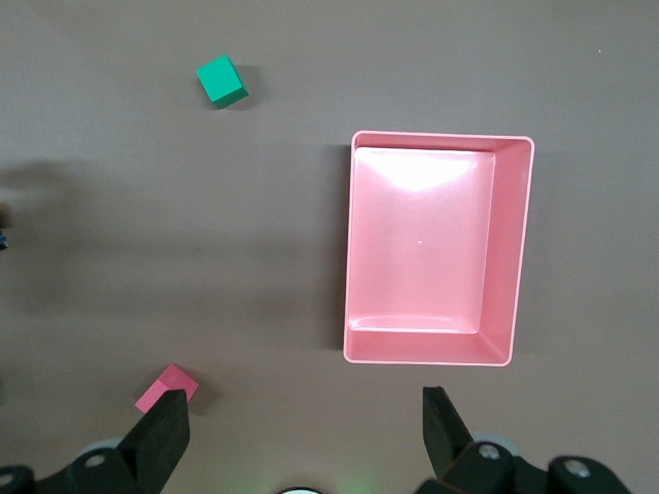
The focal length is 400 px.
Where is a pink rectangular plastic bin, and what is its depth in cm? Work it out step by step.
Position in the image: (440, 200)
Edge pixels: (434, 363), (443, 135)
Size in the image = √((443 − 434)² + (363 − 135)²) = 228 px
Actual size ≈ 32.7 cm
Distance = focal length × actual size / size in the image = 400 × 32.7 / 228 = 57.4 cm
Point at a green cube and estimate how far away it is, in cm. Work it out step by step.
Position in the image: (218, 76)
Edge pixels: (206, 90), (237, 74)
Size in the image = √((237 − 206)² + (90 − 74)²) = 35 px
Actual size ≈ 4.9 cm
Distance = focal length × actual size / size in the image = 400 × 4.9 / 35 = 56.0 cm
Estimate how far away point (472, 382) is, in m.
0.679
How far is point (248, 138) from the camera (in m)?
0.613
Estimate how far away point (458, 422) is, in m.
0.120
